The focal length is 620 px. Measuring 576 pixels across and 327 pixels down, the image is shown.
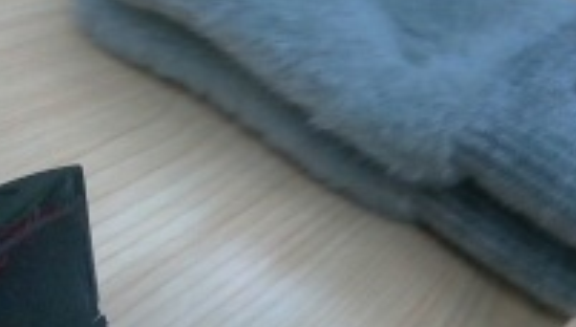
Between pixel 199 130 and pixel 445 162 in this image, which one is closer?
pixel 445 162

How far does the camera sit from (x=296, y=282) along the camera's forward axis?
17.4 cm

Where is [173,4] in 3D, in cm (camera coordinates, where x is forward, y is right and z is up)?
(20.5, -3.7, 5.2)

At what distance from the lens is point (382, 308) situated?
17.1 centimetres

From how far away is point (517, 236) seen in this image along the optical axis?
0.565ft

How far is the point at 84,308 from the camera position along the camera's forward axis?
0.286 ft

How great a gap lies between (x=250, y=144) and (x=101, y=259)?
62 millimetres

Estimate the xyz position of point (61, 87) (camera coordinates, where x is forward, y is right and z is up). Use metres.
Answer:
(0.218, -0.077, 0.026)

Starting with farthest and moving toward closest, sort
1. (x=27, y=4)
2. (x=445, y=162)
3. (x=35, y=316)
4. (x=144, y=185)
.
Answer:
(x=27, y=4), (x=144, y=185), (x=445, y=162), (x=35, y=316)

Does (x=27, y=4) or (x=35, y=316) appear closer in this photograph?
(x=35, y=316)

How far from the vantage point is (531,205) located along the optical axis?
6.36 inches

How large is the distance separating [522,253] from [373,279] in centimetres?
4.3

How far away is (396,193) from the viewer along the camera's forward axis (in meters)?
0.189

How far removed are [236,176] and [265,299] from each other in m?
0.045

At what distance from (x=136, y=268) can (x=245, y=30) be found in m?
0.079

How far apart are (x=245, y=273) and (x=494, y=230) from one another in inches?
2.84

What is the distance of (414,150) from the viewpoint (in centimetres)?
17.4

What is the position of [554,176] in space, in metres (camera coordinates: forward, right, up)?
(0.156, 0.069, -0.003)

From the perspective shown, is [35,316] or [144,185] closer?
[35,316]

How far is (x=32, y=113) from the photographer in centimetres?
20.8

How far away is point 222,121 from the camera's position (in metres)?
0.216

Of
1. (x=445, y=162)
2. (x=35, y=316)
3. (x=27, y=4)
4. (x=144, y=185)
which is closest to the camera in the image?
(x=35, y=316)
